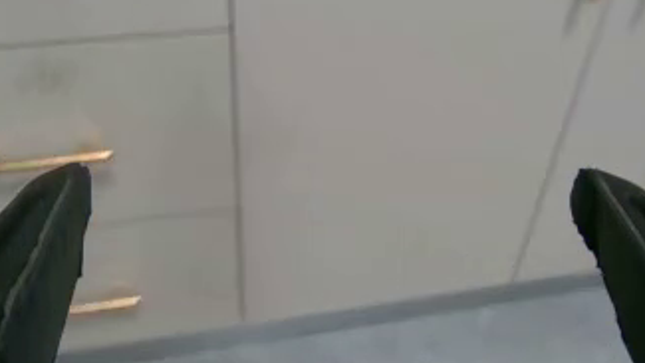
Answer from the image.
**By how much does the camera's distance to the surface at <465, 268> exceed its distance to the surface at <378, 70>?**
29.9 cm more distance.

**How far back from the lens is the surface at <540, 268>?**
106.5 cm, roughly.

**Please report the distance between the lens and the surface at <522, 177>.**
Roughly 90.4 cm.

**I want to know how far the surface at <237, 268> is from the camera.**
Its depth is about 86.7 cm.

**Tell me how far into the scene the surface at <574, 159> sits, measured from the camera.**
Its depth is about 89.8 cm.

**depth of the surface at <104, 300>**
Approximately 83.2 cm.

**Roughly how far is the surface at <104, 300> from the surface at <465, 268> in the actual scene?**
Straight line: 53.9 cm.

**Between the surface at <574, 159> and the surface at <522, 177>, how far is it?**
Roughly 7.2 cm in a straight line.

